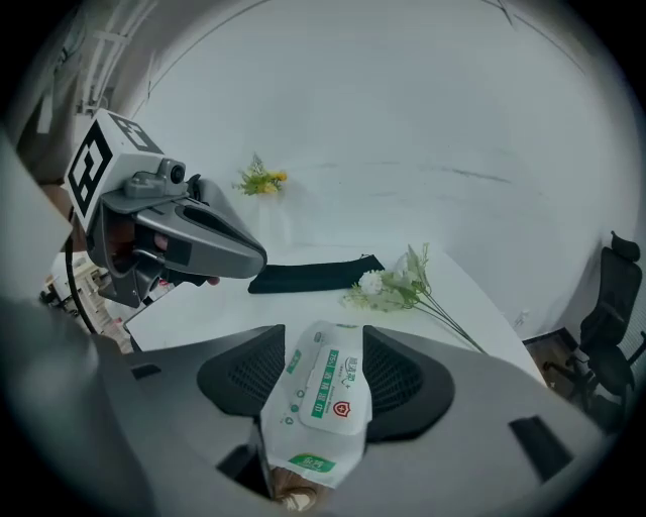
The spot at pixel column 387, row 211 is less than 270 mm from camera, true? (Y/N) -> N
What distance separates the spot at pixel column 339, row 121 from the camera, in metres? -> 0.408 m
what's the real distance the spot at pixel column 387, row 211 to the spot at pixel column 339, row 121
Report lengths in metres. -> 0.349 m
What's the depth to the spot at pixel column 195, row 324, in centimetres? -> 26.5 cm
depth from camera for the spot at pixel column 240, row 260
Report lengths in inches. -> 4.2 in
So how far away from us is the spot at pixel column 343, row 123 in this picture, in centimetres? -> 40.8 cm
